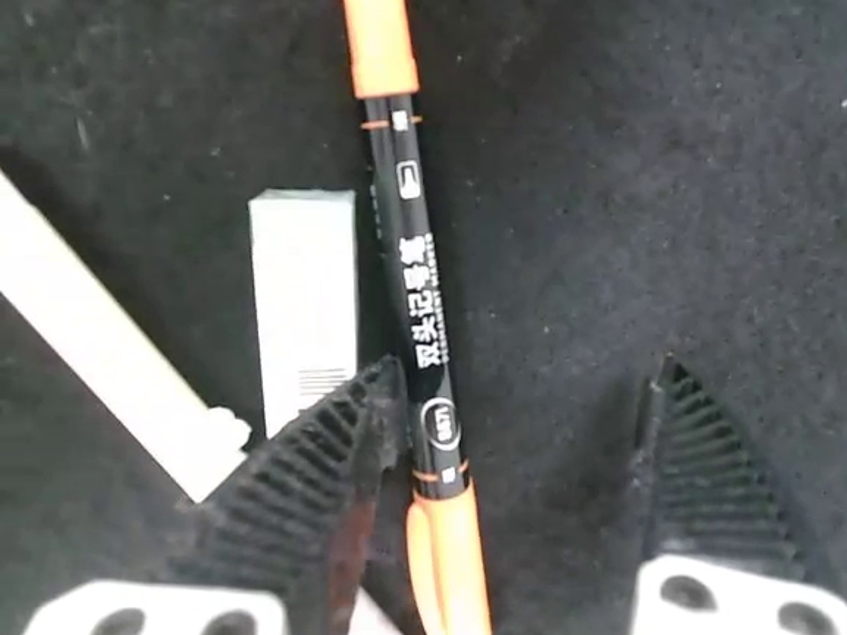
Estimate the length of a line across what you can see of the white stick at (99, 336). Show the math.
Physical span ≈ 1.4 cm
Opposite edges: (69, 366), (125, 312)
Apparent span = √((125 - 69)² + (366 - 312)²) = 78 px
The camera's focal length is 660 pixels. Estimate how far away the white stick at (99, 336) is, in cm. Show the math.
Distance = focal length · physical span / apparent span = 660 · 1.4 / 78 = 11.8 cm
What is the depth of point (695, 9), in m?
0.12
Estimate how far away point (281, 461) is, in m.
0.10
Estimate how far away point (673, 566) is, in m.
0.08
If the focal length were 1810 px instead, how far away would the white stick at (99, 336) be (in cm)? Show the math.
Distance = focal length · physical span / apparent span = 1810 · 1.4 / 78 = 32.5 cm
